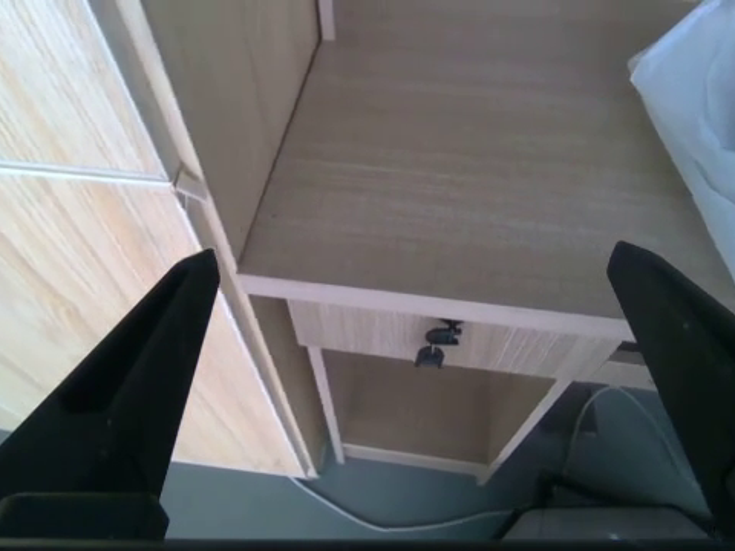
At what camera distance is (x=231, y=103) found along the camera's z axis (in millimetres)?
314

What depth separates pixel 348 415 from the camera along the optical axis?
82.7 centimetres

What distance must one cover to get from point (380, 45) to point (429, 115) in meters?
0.120

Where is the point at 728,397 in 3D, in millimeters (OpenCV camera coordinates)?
(62, 21, 85)

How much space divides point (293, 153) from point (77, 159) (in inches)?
7.47

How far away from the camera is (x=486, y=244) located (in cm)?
36.8

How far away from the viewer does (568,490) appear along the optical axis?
0.857 metres

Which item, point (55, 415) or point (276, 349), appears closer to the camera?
point (55, 415)

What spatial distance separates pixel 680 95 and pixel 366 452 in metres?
0.666

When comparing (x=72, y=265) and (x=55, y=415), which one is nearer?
(x=55, y=415)

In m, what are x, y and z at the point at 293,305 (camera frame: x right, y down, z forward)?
(-0.060, 0.025, 0.403)

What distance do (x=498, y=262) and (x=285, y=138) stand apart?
0.691 feet

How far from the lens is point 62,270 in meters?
0.352

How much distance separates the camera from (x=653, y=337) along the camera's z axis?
0.108 m

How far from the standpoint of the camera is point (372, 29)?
533 mm

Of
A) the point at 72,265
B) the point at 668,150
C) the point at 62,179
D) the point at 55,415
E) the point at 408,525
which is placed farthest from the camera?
the point at 408,525

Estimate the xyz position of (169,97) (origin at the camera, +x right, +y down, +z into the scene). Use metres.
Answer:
(-0.095, -0.085, 0.239)

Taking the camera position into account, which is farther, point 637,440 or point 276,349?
point 637,440

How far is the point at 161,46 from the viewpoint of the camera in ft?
0.732

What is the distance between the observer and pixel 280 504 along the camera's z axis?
0.846 m

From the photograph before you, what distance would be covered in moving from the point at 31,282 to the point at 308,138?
0.245m

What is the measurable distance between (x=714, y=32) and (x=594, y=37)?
135 mm

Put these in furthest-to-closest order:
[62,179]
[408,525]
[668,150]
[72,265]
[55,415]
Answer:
[408,525]
[668,150]
[72,265]
[62,179]
[55,415]
